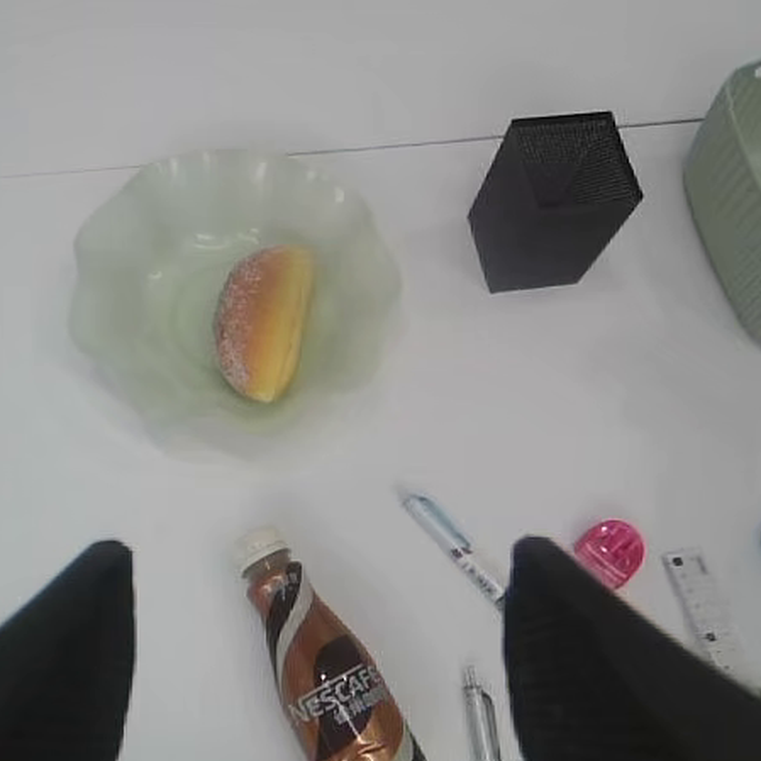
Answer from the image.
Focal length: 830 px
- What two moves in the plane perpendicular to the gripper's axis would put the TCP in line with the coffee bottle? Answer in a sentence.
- For the TCP to aim directly at the coffee bottle, the required in-plane correction is 9 mm right and 249 mm down.
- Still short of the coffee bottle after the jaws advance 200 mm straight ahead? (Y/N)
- Y.
